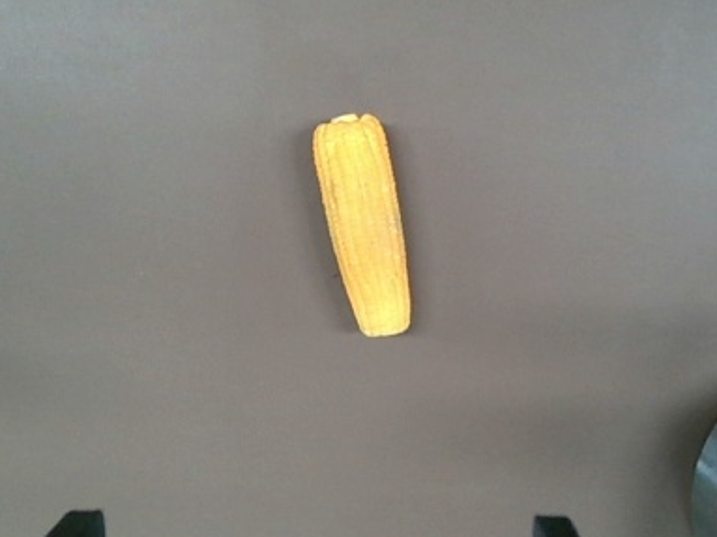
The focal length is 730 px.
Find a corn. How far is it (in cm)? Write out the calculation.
Position in the image: (354, 167)
Endpoints: (344, 117), (387, 335)
Size in pixels = √((387 - 344)² + (335 - 117)²) = 222 px
Actual size ≈ 15.3 cm
Depth = focal length × actual size / size in pixels = 730 × 15.3 / 222 = 50.3 cm
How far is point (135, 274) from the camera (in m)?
0.528
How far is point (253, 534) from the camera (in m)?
0.566
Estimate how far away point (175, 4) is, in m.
0.496
